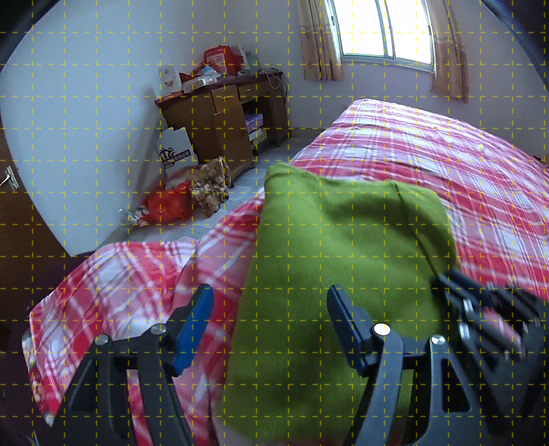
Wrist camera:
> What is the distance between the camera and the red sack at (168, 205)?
approx. 4.3 ft
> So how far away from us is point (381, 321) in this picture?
approx. 0.4 ft
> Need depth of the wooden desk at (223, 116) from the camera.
approx. 4.2 ft
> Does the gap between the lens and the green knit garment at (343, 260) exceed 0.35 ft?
yes
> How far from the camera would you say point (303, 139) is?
approx. 7.0 ft
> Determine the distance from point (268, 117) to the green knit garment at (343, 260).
approx. 6.7 ft
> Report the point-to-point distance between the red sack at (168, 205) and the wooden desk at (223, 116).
approx. 2.4 ft
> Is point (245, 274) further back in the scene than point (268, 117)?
no
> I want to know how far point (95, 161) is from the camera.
approx. 3.3 ft
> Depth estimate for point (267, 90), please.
approx. 5.3 ft
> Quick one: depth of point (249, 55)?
approx. 5.3 ft
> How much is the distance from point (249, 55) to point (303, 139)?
approx. 3.8 ft
